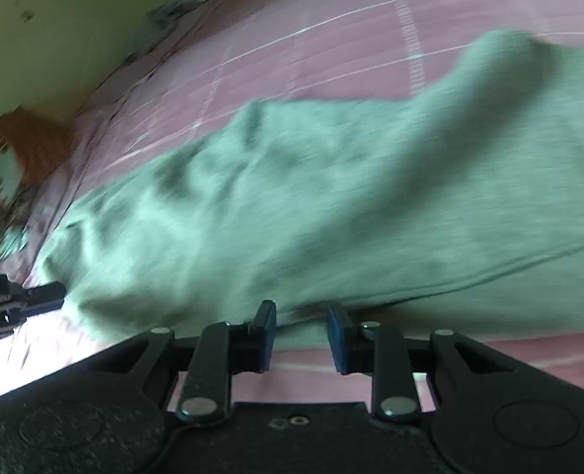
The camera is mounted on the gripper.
Between the pants near (355, 203) and the spread near (355, 12), what's closest to the camera?

When the pants near (355, 203) and the spread near (355, 12) are compared by distance to the camera, the closer is the pants.

Work out how far pixel (329, 116) is from the camera's viewpoint. Measure in centimetres.

From the viewpoint of this photo, pixel (329, 116) is 30.0 cm away.

Tell me which of pixel (274, 114) and pixel (347, 137) is more distant from the lens.

Given pixel (274, 114) and pixel (347, 137), the farther one from the lens is pixel (274, 114).

Need to know if pixel (553, 243) is further from the camera than pixel (18, 334).

no

Estimate how far from the lens pixel (378, 106) is. Measure in centimetres.

The camera depth at pixel (378, 106) is 27.5 cm.

What's the camera depth reading for pixel (371, 10), in centimetres?

The distance from the camera to pixel (371, 10) is 41.2 cm.

Using depth, how far is the pants near (355, 203) from the spread near (355, 12), in centimetres?

A straight line from the pants near (355, 203) to the spread near (355, 12) would be 39.0 cm long.

